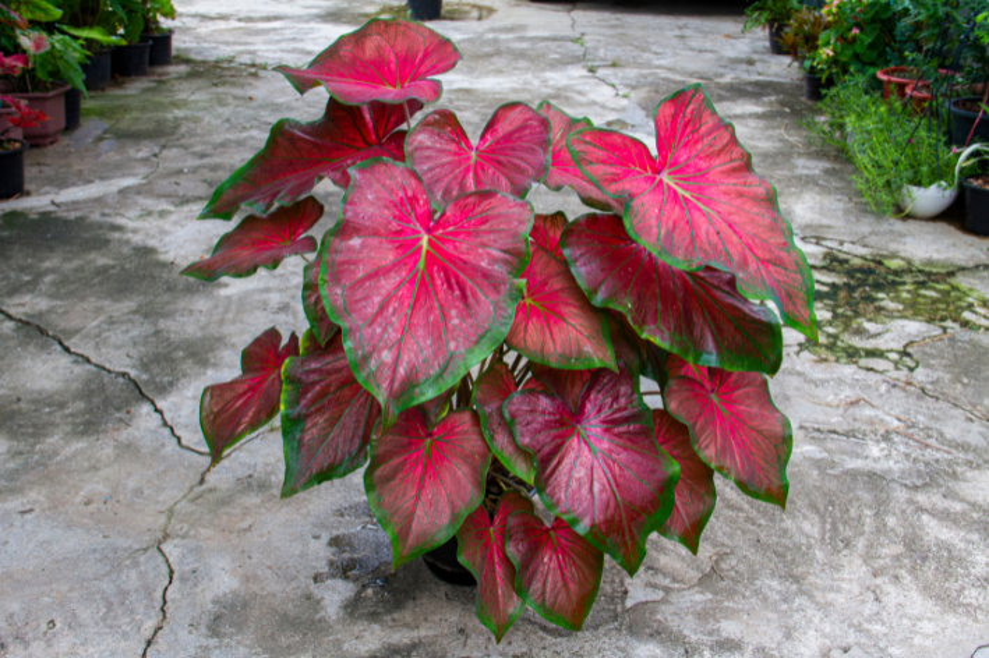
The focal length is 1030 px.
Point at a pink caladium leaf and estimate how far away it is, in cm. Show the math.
Pixel: (421, 280)
Opposite edges: (385, 425), (416, 174)
Span in the image = sqrt((416 - 385)^2 + (425 - 174)^2) = 253 px
Real span: about 28.6 cm
Distance from the camera = focal length * real span / span in the image = 1030 * 28.6 / 253 = 116.4 cm
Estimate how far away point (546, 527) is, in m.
1.285
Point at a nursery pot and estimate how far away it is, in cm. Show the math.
Pixel: (52, 112)
Opposite edges: (41, 145), (56, 85)
Span in the image = sqrt((56 - 41)^2 + (145 - 85)^2) = 62 px
Real span: about 15.8 cm
Distance from the camera = focal length * real span / span in the image = 1030 * 15.8 / 62 = 262.5 cm
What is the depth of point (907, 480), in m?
1.592
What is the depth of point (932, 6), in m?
2.364
